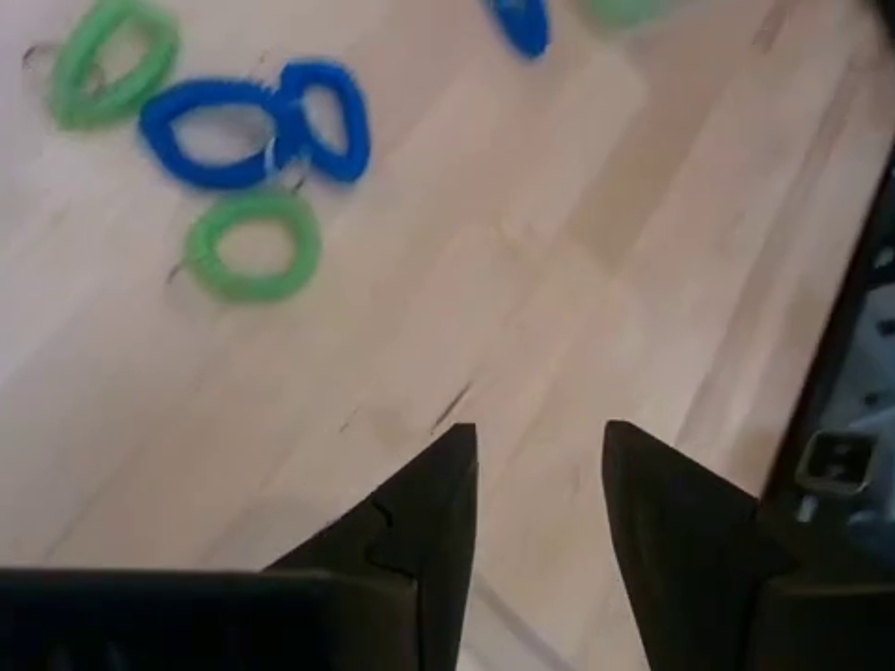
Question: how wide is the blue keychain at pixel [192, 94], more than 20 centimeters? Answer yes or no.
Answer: No

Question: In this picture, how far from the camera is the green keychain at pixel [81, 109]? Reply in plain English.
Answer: From the look of it, the green keychain at pixel [81, 109] is 22 centimeters from the camera.

